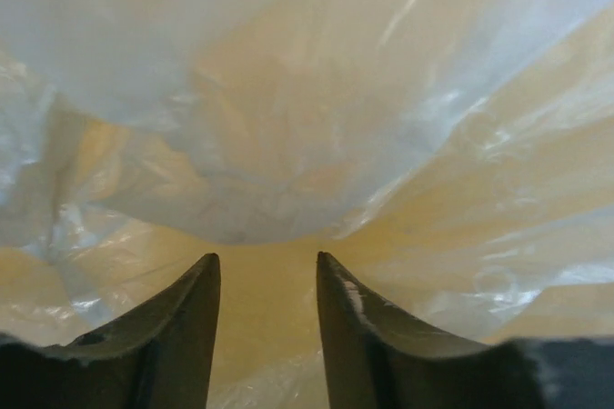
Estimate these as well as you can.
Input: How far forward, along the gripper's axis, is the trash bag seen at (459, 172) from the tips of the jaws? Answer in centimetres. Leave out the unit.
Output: 2.9
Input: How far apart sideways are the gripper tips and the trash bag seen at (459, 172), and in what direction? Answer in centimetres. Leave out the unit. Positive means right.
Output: +7.6
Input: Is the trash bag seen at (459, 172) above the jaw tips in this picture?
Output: yes
